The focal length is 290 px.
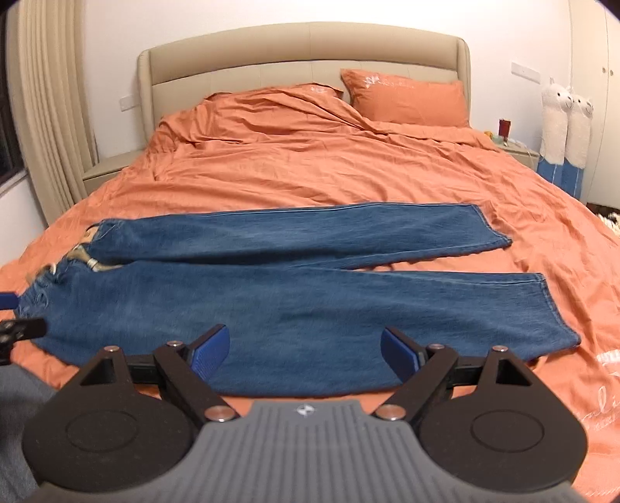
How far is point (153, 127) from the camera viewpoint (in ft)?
4.446

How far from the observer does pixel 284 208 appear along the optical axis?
0.581 m

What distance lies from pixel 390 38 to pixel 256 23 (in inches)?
28.42

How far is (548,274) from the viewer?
372 millimetres

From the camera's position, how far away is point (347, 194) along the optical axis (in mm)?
629

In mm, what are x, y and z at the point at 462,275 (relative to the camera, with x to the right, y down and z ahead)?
(229, 21, 392)

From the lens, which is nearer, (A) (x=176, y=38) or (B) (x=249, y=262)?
(B) (x=249, y=262)

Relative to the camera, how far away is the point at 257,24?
3.816ft

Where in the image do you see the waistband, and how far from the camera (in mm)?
[83, 257], 441 mm

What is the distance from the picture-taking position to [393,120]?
1179mm

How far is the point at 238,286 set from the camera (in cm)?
39.0

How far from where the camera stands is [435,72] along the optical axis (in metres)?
1.268

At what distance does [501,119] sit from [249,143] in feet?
5.331

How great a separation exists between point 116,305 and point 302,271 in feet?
0.928

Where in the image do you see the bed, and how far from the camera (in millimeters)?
[310,170], 775 millimeters

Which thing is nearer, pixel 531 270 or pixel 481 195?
pixel 531 270

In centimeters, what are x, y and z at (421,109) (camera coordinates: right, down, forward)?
(53.2, -71.9, 116.4)

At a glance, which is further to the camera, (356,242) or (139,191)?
(139,191)

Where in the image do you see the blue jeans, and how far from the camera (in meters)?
(294, 309), 0.355 meters

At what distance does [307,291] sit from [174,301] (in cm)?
18.4
